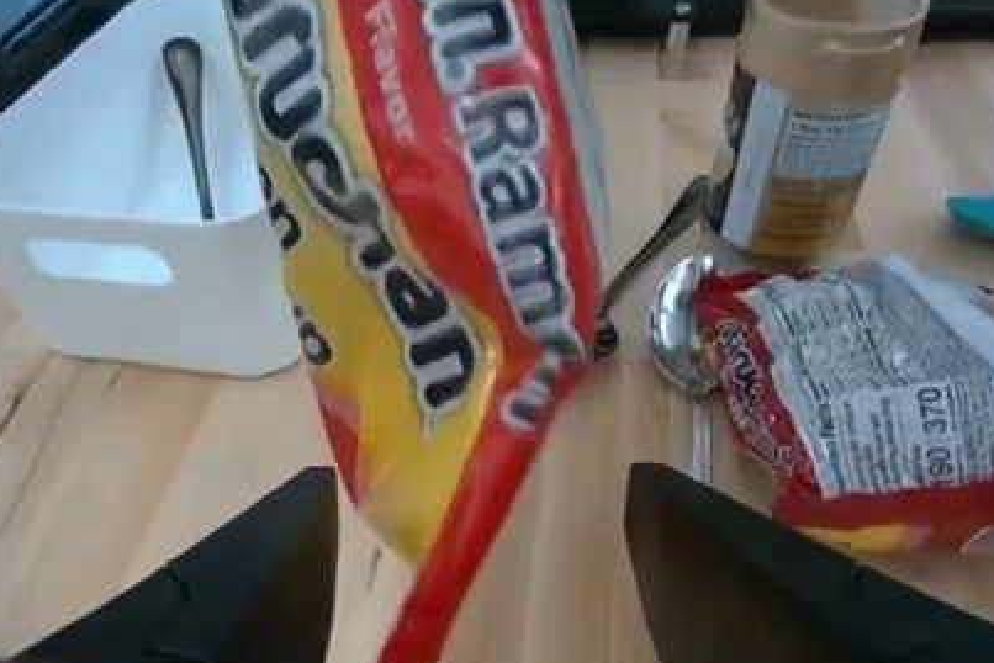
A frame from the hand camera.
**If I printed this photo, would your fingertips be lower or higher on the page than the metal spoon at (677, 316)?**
Lower

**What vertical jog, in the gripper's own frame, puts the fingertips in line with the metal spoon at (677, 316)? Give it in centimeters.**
Down: 3 centimeters

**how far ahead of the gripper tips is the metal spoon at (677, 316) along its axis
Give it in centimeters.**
20 centimeters

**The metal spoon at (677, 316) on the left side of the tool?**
No

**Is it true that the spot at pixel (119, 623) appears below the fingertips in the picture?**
Yes

